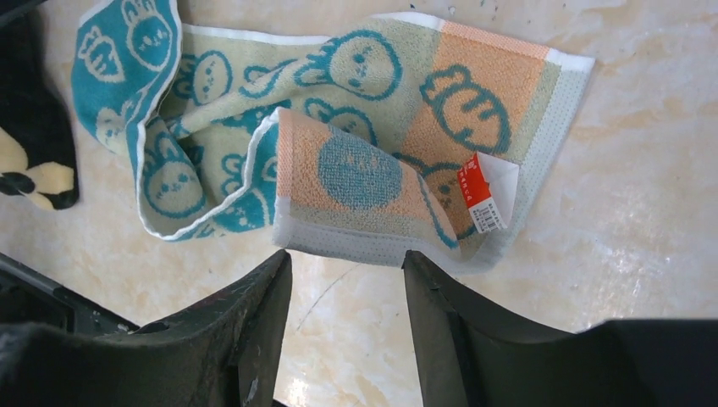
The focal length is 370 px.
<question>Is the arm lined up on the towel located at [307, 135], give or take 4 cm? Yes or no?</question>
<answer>yes</answer>
